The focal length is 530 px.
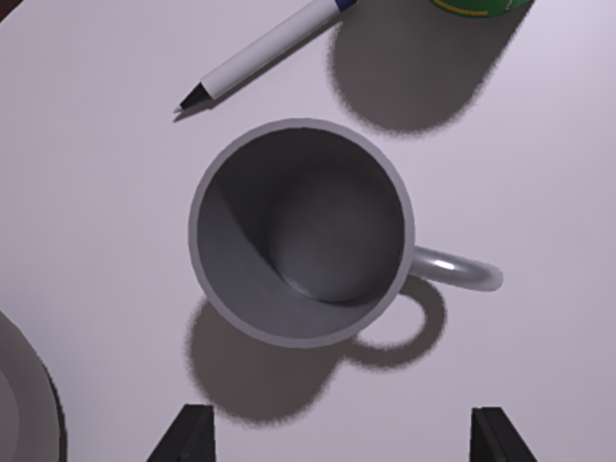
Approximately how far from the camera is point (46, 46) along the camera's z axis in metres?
0.293

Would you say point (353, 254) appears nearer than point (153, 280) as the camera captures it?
Yes

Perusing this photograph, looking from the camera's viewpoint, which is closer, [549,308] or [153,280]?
[549,308]

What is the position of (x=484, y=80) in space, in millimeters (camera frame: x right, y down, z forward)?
(86, -74, 257)

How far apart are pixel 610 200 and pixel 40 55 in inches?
11.88

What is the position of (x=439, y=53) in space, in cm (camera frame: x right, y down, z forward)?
(6.5, -8.8, 26.0)

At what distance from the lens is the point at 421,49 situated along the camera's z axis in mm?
262

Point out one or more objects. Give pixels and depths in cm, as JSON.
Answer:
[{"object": "mug", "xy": [311, 235], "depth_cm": 26.5}, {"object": "marker", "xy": [263, 50], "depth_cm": 26.2}]

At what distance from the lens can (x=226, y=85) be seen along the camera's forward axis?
26.8 centimetres

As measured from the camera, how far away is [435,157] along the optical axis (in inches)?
10.24

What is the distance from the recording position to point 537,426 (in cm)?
25.1

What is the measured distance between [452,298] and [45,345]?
0.215 meters

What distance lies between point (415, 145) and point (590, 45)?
0.312 feet

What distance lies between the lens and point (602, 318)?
247 millimetres

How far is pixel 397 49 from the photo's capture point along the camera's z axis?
26.4 centimetres

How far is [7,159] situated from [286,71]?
0.160 m

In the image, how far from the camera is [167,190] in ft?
0.924
